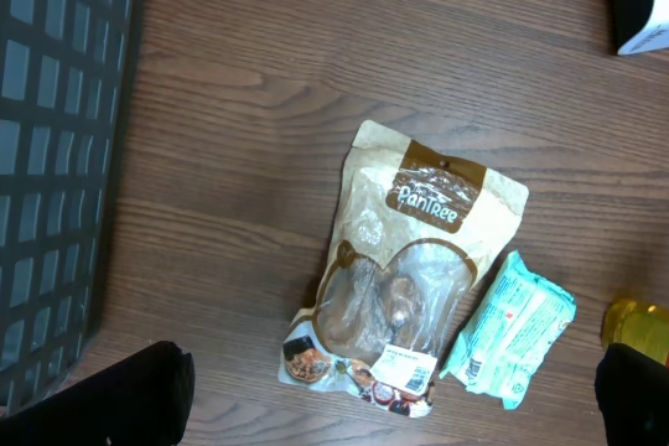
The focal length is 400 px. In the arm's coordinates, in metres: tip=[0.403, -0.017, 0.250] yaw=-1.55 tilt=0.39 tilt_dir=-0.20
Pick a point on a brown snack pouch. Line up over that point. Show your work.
Brown snack pouch: at (430, 208)
Spot straight below the gripper: (354, 244)
Offset right in the picture ~ 0.064 m
Offset up in the picture ~ 0.028 m
Picture right, in the arm's axes = (cos(yaw), sin(yaw)) = (cos(-1.55), sin(-1.55)) = (0.021, -1.000)
Picture up, in the arm's axes = (-sin(yaw), cos(yaw)) = (1.000, 0.021)
Move = offset right * picture right + offset up * picture up = 0.064 * (0.021, -1.000) + 0.028 * (1.000, 0.021) = (0.029, -0.063) m
Target = tip + move = (0.403, -0.017) + (0.029, -0.063) = (0.432, -0.080) m
Distance to move = sqrt(0.029**2 + (-0.063)**2) = 0.069 m
Lined up before the move (within 0.02 m)? 0.069 >= 0.02, so no
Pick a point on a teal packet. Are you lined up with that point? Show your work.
Teal packet: at (520, 320)
Spot straight below the gripper: (354, 244)
Offset right in the picture ~ 0.141 m
Offset up in the picture ~ -0.066 m
Picture right, in the arm's axes = (cos(yaw), sin(yaw)) = (cos(-1.55), sin(-1.55)) = (0.021, -1.000)
Picture up, in the arm's axes = (-sin(yaw), cos(yaw)) = (1.000, 0.021)
Move = offset right * picture right + offset up * picture up = 0.141 * (0.021, -1.000) + (-0.066) * (1.000, 0.021) = (-0.063, -0.142) m
Target = tip + move = (0.403, -0.017) + (-0.063, -0.142) = (0.340, -0.159) m
Distance to move = sqrt((-0.063)**2 + (-0.142)**2) = 0.155 m
Lined up (within 0.02 m)? 0.155 >= 0.02, so no
